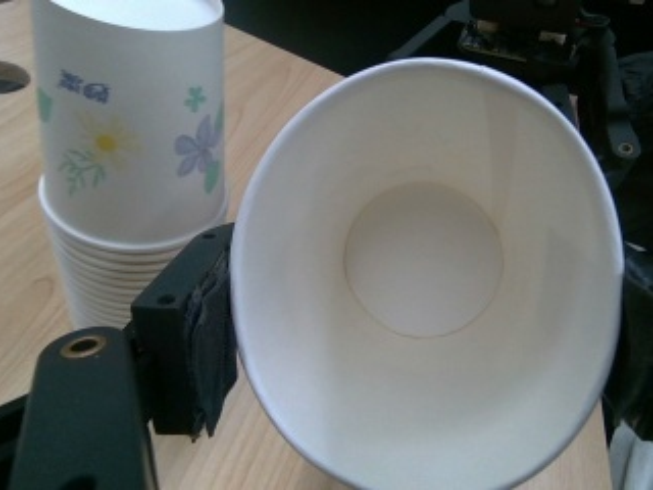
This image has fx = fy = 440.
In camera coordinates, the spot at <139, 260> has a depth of 18 cm.
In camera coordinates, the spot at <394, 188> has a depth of 12 cm.
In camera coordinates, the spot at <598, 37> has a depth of 18 cm.
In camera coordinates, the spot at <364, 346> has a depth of 11 cm.
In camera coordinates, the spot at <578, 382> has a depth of 8 cm.
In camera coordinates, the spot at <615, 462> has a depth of 28 cm.
